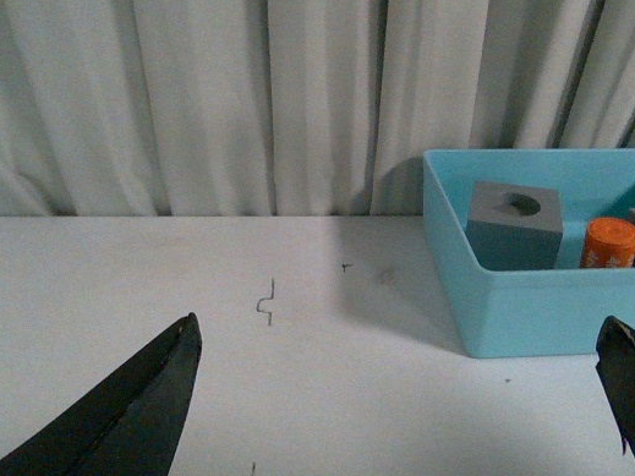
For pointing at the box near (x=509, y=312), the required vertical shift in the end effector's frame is down.
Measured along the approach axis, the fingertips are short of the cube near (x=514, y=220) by 330 millimetres.
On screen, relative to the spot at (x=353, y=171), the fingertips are lower.
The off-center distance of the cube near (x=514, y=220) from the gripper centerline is 156 millimetres to the right.
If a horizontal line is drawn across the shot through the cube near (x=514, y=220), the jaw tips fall below it.
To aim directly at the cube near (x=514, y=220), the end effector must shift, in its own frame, down.
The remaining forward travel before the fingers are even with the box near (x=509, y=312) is 227 millimetres.
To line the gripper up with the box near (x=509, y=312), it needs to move 125 millimetres to the right.
